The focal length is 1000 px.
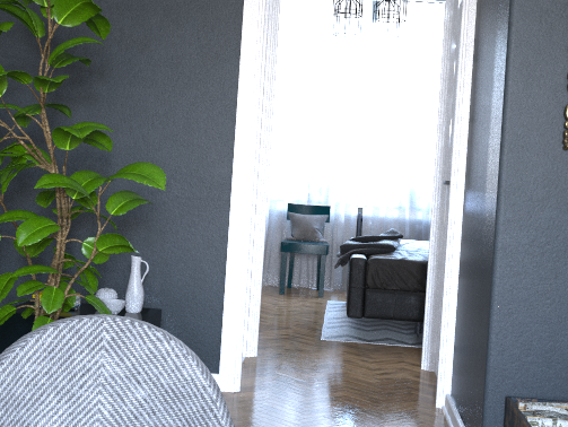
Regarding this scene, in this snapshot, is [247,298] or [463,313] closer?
[463,313]

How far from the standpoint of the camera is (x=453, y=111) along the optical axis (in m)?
5.73

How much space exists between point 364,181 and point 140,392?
8.07 meters

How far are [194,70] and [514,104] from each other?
1814 millimetres

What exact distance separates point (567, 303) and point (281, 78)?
19.6ft

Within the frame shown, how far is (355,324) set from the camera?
742 centimetres

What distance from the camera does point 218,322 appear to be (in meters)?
5.01

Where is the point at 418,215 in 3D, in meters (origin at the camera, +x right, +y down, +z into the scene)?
(1.27, 0.01, 9.44)

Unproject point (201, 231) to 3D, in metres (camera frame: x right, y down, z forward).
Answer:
(-0.41, 0.09, 5.00)

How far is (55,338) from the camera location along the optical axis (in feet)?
6.14

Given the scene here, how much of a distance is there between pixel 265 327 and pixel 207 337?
6.81ft

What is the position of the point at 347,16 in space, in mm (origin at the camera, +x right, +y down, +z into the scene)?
(496, -1546, 7790)

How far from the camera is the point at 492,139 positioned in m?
3.99

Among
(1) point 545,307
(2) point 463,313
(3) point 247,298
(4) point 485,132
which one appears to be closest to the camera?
(1) point 545,307

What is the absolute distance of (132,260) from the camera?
4.76 metres

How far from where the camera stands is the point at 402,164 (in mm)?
9407

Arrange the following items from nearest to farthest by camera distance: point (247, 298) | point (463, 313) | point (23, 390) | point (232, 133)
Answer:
point (23, 390) < point (463, 313) < point (232, 133) < point (247, 298)

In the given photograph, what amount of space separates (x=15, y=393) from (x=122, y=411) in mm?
203

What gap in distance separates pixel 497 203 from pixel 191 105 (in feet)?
5.96

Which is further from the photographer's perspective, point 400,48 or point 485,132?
point 400,48

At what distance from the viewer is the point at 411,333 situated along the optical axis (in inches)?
282

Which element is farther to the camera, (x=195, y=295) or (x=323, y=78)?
(x=323, y=78)

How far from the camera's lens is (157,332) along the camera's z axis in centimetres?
191
